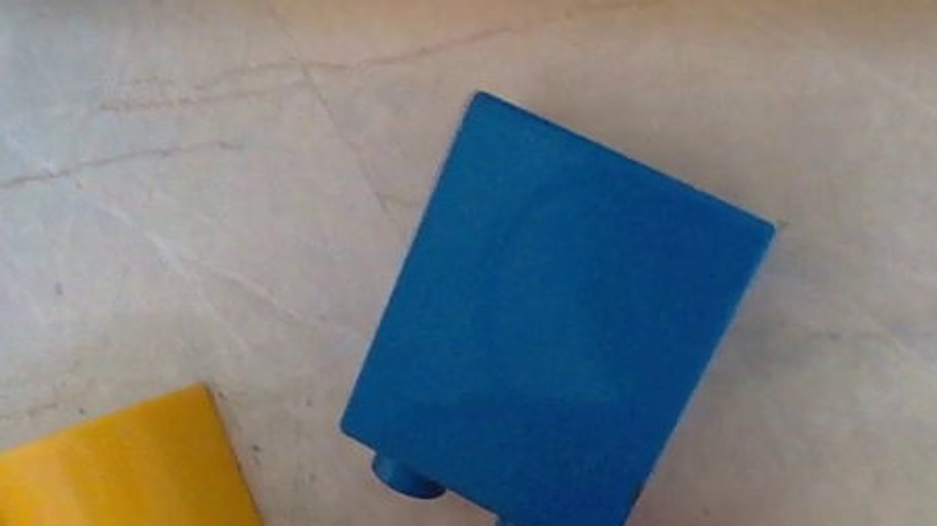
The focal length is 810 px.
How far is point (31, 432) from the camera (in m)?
0.115
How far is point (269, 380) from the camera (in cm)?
10.5
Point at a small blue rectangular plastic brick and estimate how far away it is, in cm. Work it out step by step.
Pixel: (570, 289)
Edges: (469, 498), (626, 159)
Apparent size = √((626 − 469)² + (498 − 159)²) = 374 px
Actual size ≈ 3.7 cm
Distance from the camera = focal length × actual size / apparent size = 810 × 3.7 / 374 = 8.0 cm
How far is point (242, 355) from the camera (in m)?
0.105
